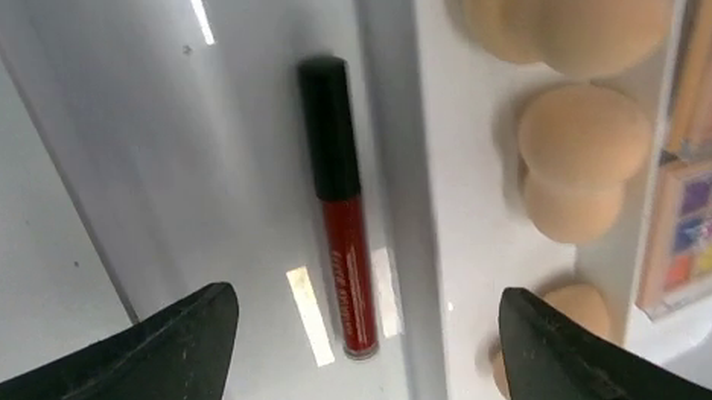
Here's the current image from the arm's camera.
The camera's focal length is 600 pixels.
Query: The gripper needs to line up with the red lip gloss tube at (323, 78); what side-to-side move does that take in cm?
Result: left: 1.2 centimetres
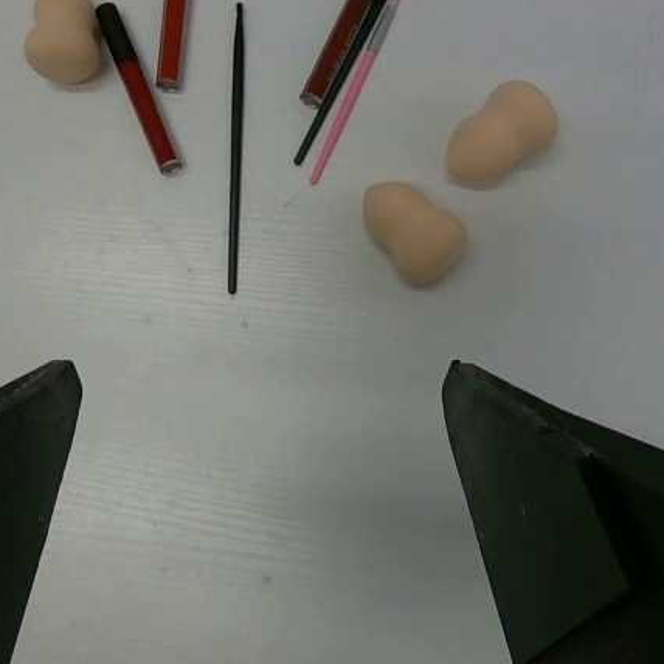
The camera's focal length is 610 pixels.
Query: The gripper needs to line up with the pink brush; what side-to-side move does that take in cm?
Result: right: 6.6 centimetres
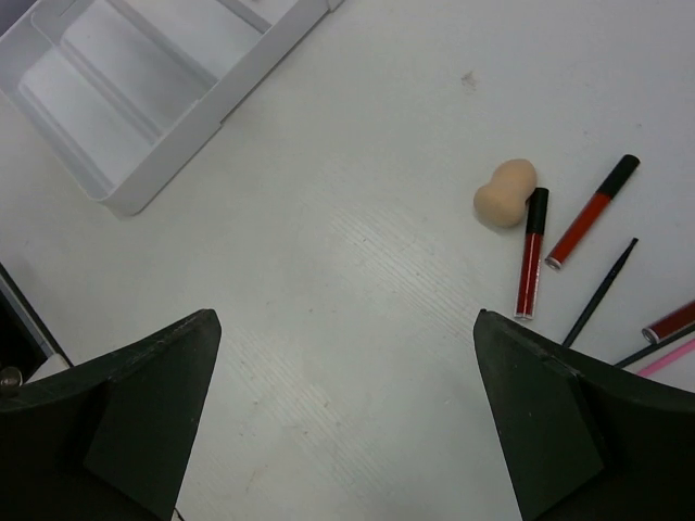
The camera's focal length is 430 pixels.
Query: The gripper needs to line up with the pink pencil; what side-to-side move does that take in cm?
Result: right: 23.5 centimetres
